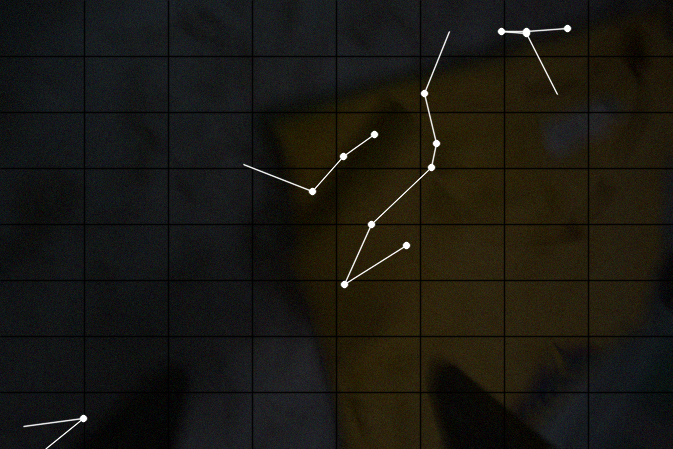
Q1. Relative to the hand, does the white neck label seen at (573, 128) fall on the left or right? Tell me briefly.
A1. Right for the white neck label seen at (573, 128).

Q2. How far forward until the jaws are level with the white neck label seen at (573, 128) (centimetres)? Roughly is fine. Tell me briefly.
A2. Close to 9 cm.

